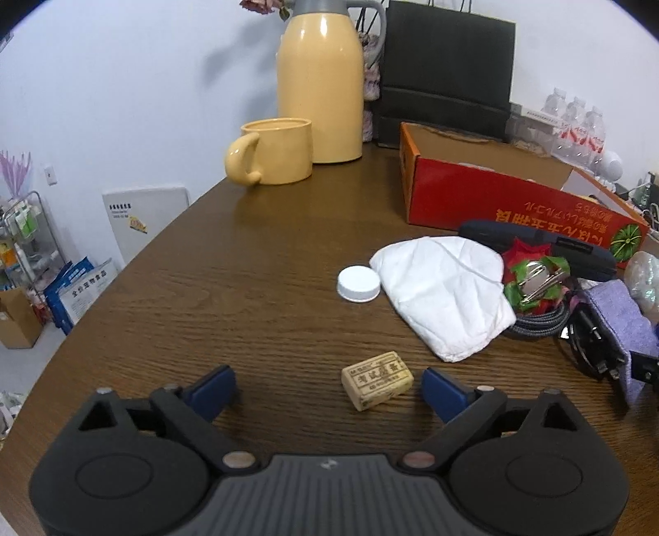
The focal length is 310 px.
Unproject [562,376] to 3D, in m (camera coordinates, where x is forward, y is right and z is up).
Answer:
(0.156, 0.156, -0.053)

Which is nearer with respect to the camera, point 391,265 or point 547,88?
point 391,265

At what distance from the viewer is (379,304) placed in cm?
20.7

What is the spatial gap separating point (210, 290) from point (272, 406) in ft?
0.366

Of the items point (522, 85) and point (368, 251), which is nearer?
point (368, 251)

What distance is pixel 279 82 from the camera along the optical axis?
0.383 m

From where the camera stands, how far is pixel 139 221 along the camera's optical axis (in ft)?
3.039

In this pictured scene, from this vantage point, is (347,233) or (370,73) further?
(370,73)

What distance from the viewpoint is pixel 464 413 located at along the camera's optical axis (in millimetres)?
81

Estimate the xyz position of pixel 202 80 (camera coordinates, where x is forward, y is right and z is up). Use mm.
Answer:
(607, -336, 575)

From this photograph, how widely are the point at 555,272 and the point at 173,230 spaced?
0.355 metres

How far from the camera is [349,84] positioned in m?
0.380

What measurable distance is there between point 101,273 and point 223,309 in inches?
48.62

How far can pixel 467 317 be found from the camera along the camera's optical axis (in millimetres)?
172

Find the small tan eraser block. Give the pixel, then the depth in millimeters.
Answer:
[377, 379], 148 millimeters

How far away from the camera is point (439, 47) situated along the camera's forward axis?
0.409 meters

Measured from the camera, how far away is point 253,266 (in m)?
0.242

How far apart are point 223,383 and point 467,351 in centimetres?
13.3

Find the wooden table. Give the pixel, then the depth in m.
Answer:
(231, 264), 0.245 m
